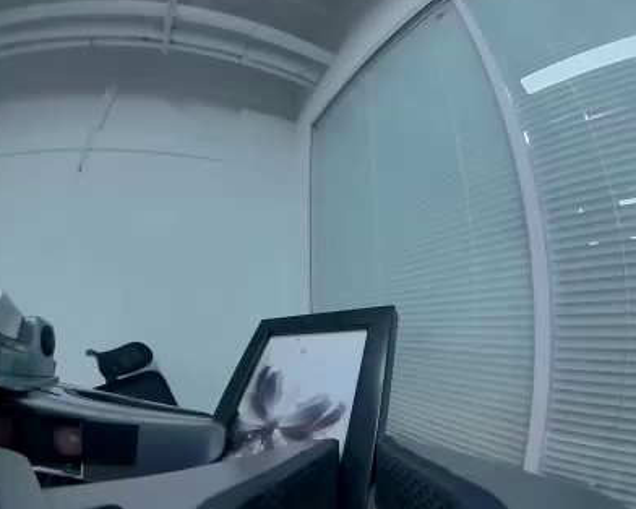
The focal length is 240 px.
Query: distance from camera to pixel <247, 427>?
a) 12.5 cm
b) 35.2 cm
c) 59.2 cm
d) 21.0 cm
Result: a) 12.5 cm
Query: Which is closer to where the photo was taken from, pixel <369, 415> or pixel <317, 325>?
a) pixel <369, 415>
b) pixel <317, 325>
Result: a) pixel <369, 415>
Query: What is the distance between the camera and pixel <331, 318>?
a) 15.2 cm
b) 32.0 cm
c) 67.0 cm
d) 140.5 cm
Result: a) 15.2 cm
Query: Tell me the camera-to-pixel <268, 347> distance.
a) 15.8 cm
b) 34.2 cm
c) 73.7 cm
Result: a) 15.8 cm
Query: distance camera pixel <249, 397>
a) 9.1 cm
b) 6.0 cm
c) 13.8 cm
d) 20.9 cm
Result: c) 13.8 cm
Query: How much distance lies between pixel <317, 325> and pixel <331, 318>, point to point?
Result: 1.1 cm
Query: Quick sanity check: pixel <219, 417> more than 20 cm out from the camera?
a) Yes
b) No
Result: b) No
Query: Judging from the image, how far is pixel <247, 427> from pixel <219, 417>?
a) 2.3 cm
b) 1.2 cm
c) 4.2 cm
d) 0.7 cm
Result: a) 2.3 cm
